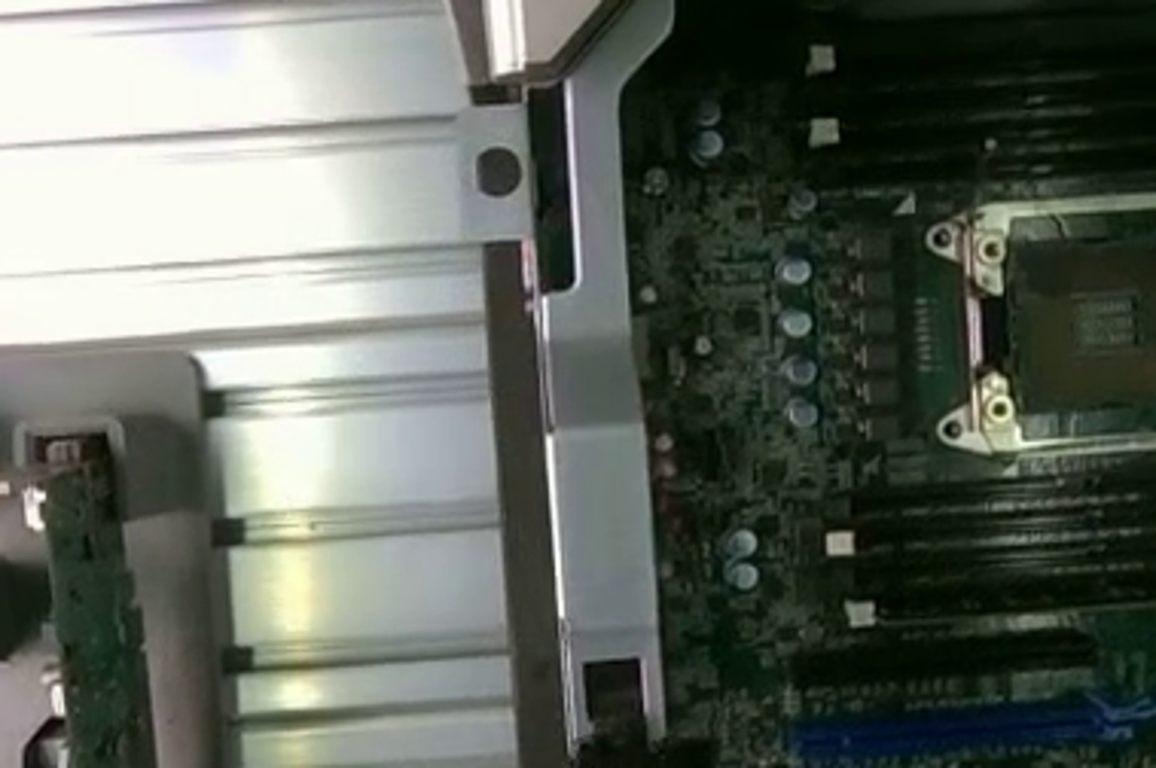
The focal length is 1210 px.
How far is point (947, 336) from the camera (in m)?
0.35
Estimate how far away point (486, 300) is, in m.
0.35
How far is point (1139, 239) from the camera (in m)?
0.35
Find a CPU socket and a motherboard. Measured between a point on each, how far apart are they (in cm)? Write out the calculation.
CPU socket: at (1099, 297), depth ≈ 35.2 cm
Motherboard: at (1099, 361), depth ≈ 35.3 cm
Offset across the image ≈ 1.9 cm
Depth offset = 35.3 − 35.2 = 0.1 cm
Distance = √(offset across the image² + depth offset²) = √(1.9² + 0.1²) = 1.9 cm
